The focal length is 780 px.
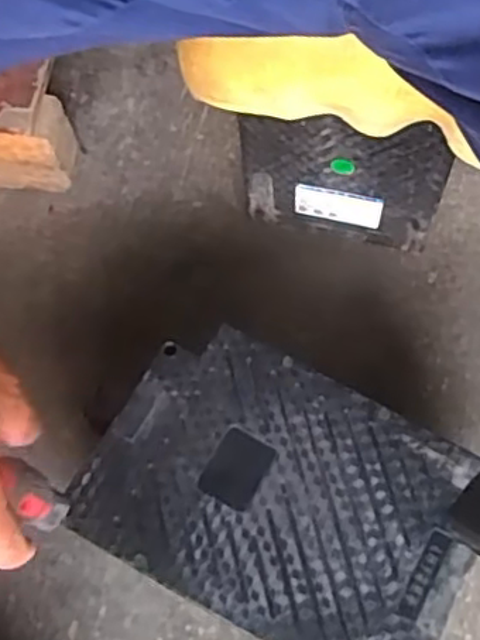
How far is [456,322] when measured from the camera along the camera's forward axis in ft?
2.40

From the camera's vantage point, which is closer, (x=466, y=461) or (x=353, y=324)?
(x=466, y=461)

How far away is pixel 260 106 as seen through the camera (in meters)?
0.56

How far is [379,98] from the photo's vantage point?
51.8cm

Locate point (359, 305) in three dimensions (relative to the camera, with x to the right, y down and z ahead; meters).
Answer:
(0.117, -0.015, 0.750)

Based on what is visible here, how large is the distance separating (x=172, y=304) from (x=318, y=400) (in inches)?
9.73

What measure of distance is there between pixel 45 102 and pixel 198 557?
434 millimetres

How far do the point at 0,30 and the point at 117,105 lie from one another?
17.72 inches

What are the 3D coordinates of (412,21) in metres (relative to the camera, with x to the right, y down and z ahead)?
(0.086, -0.147, 0.376)

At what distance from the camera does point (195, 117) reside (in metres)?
0.83

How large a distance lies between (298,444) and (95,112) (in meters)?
0.47

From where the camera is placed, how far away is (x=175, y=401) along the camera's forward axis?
1.858 feet

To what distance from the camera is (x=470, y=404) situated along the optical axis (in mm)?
706

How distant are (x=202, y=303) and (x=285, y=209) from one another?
12.0cm

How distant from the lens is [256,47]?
0.53 meters

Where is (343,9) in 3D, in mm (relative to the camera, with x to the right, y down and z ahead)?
(56, -165, 407)

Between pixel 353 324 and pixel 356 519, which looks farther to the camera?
pixel 353 324

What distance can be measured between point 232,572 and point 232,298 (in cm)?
30.3

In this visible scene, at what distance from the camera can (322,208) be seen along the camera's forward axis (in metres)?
0.73

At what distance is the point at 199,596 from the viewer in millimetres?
517
